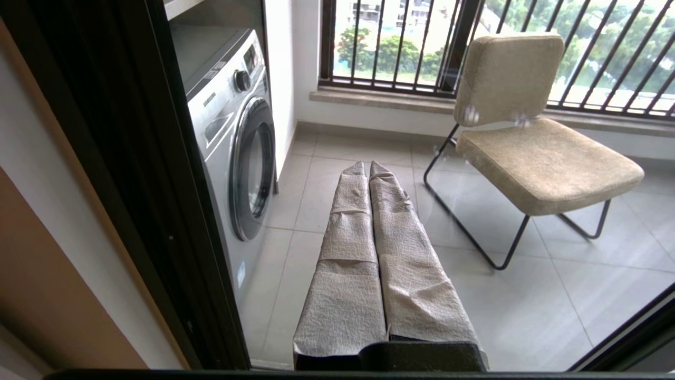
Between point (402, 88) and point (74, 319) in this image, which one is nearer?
point (74, 319)

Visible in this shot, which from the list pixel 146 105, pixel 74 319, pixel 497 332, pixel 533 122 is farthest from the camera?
pixel 533 122

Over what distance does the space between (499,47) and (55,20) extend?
1.492 m

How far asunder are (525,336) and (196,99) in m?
1.338

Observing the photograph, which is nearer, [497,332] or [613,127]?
[497,332]

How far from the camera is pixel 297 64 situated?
1.894 m

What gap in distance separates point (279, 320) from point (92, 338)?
0.691m

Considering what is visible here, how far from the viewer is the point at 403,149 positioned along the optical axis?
6.804ft

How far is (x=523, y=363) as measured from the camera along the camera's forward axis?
1200 mm

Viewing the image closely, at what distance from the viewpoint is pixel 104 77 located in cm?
40.9

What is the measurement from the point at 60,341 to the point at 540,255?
1712mm

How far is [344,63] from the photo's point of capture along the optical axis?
202.5 centimetres

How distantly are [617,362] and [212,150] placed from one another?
100.6 centimetres

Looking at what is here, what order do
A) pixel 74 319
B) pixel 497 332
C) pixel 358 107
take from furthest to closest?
pixel 358 107 > pixel 497 332 > pixel 74 319

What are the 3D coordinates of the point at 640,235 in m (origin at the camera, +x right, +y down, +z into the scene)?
(1.472, 0.168, 1.678)

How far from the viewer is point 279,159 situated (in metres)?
1.683

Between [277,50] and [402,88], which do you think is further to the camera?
[402,88]

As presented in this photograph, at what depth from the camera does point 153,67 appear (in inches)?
15.88

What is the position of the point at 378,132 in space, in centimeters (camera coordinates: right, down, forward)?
(24.4, -42.0, 214.9)

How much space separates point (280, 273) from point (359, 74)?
1291mm

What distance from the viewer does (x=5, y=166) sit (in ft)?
1.222

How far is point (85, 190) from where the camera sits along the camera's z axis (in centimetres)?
47.6

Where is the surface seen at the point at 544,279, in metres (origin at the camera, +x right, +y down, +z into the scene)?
(0.873, 0.337, 1.466)
